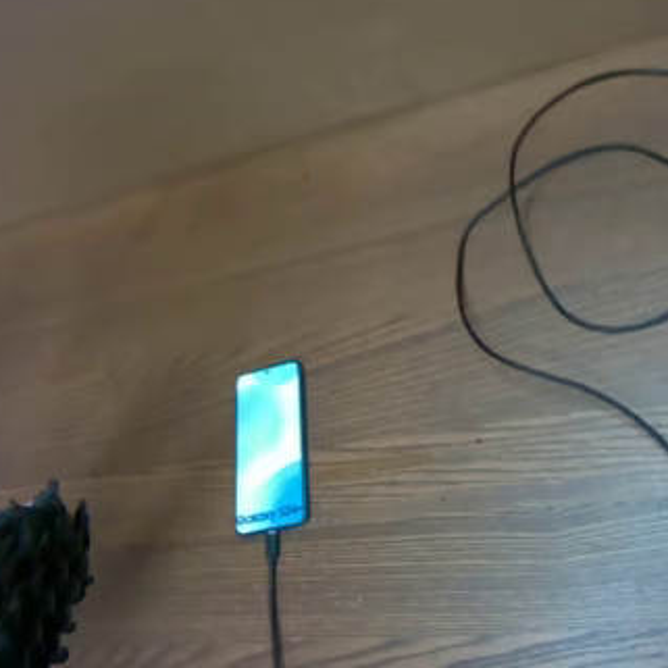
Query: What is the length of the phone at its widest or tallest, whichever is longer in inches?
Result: 6.2 inches, roughly.
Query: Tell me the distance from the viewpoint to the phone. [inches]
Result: 26.5 inches.
